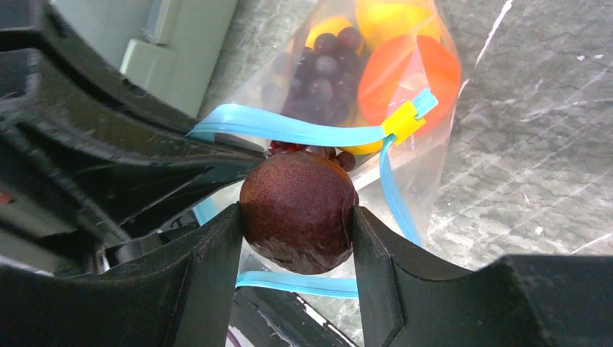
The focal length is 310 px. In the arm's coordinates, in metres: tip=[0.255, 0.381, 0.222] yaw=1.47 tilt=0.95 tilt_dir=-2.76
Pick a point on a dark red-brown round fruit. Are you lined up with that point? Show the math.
Dark red-brown round fruit: pixel (298, 195)
Going straight down, the gripper lands at: (299, 211)
Error right in the picture ≈ 0.009 m
Error up in the picture ≈ 0.010 m
Picture right, in the arm's axes = (cos(yaw), sin(yaw)) = (cos(1.47), sin(1.47)) = (0.101, 0.995)
Picture up, in the arm's axes = (-sin(yaw), cos(yaw)) = (-0.995, 0.101)
Move = error right · picture right + error up · picture up = 0.009 · (0.101, 0.995) + 0.010 · (-0.995, 0.101) = (-0.009, 0.010) m
Goal = tip + move = (0.255, 0.381) + (-0.009, 0.010) = (0.246, 0.391) m
Length of the move = √((-0.009)² + 0.010²) = 0.013 m
Lined up (within 0.02 m)? 0.013 < 0.02, so yes
